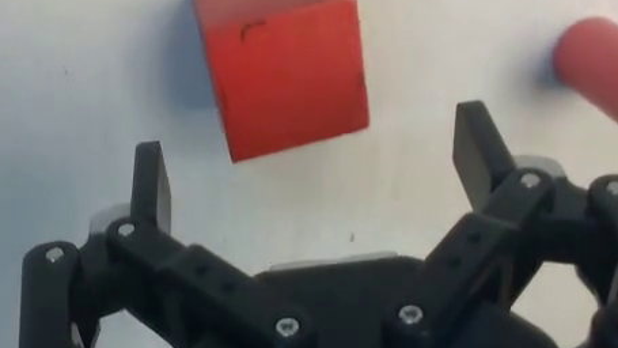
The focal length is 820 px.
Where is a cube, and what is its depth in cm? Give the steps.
Location: (281, 55)
Edge pixels: (212, 74), (360, 36)
Span in the image = √((360 - 212)² + (74 - 36)²) = 153 px
True span ≈ 4.9 cm
Depth = focal length × true span / span in the image = 820 × 4.9 / 153 = 26.3 cm
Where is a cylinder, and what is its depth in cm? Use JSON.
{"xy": [599, 65], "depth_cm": 30.6}
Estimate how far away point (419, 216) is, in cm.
36.8
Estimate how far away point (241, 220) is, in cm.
35.9
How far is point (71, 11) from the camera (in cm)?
30.4
